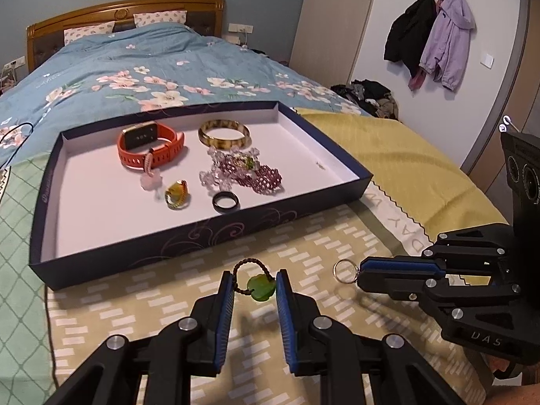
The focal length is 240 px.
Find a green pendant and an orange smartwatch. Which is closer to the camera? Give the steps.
Green pendant: pixel (262, 288), depth ≈ 12.5 cm
Orange smartwatch: pixel (136, 136), depth ≈ 23.2 cm
Compare the depths: 12.5 < 23.2
Closer to the camera: green pendant
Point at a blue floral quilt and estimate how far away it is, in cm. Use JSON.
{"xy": [160, 65], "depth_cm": 79.6}
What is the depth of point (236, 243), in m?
0.179
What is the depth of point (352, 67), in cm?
165.9
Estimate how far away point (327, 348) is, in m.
0.068
